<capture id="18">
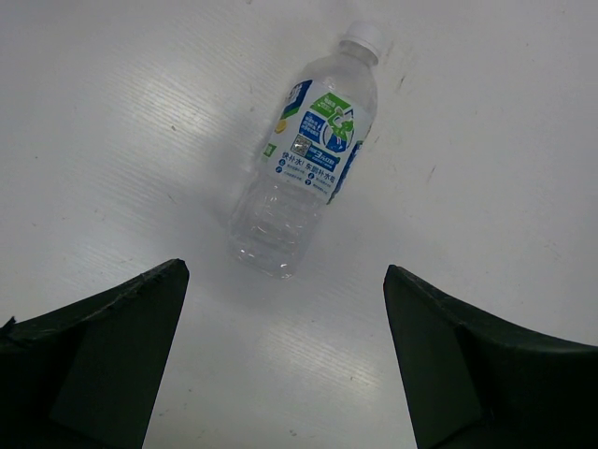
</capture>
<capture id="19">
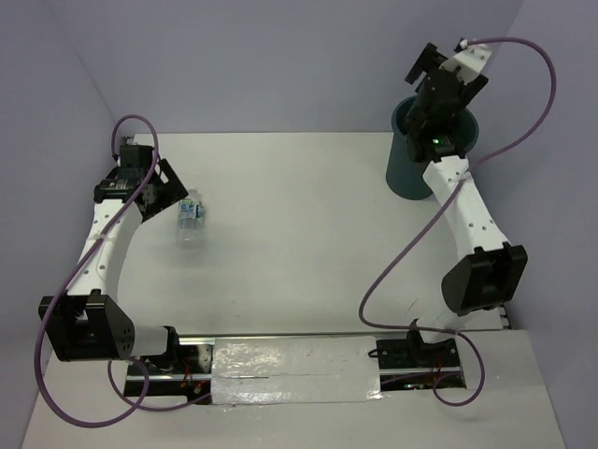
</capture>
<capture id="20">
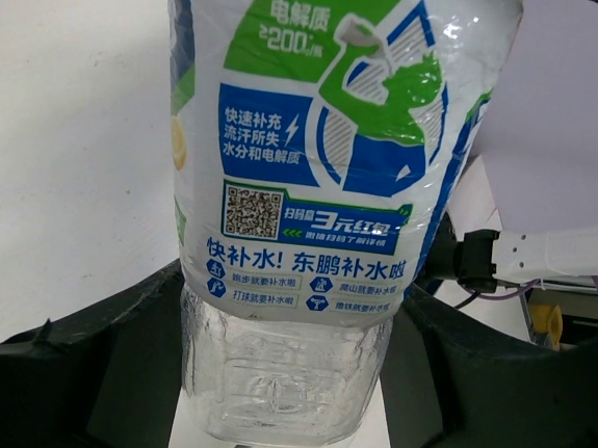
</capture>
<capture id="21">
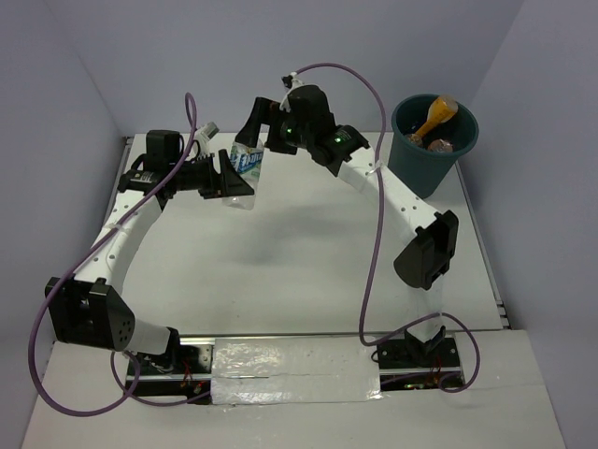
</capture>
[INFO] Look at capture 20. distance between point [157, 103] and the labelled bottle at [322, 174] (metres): 0.330
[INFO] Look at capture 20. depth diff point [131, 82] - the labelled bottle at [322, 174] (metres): 0.270
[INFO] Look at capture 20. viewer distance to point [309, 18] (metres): 0.069
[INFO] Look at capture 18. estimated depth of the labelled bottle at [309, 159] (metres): 0.252
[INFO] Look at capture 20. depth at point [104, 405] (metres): 0.077
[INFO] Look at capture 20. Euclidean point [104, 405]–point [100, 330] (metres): 0.014
